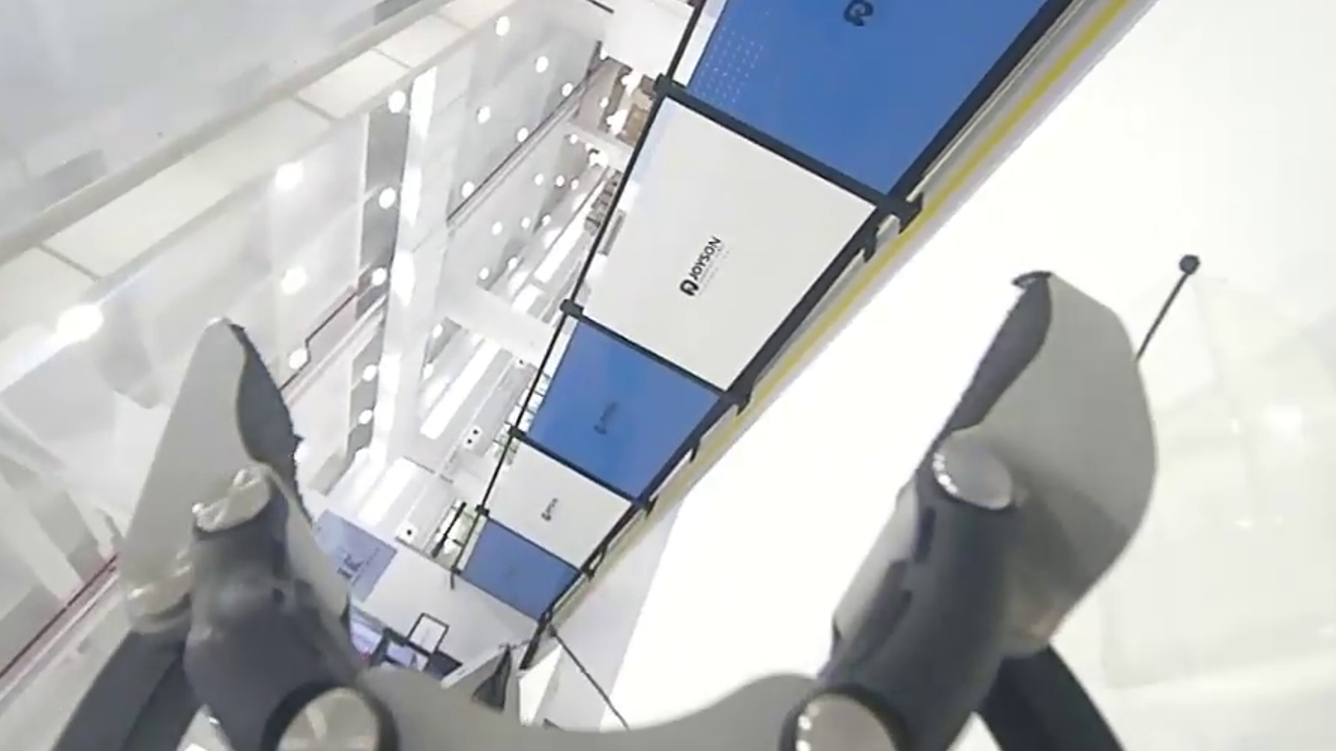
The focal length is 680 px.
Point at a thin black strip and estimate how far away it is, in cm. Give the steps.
Position in the image: (691, 101)
Edge pixels: (656, 82), (895, 208)
Apparent span = √((895 - 656)² + (208 - 82)²) = 270 px
True span ≈ 103.1 cm
Distance from the camera = focal length · true span / apparent span = 680 · 103.1 / 270 = 259.7 cm
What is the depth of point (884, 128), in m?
2.42
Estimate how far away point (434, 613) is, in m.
4.62
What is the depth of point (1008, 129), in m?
2.09
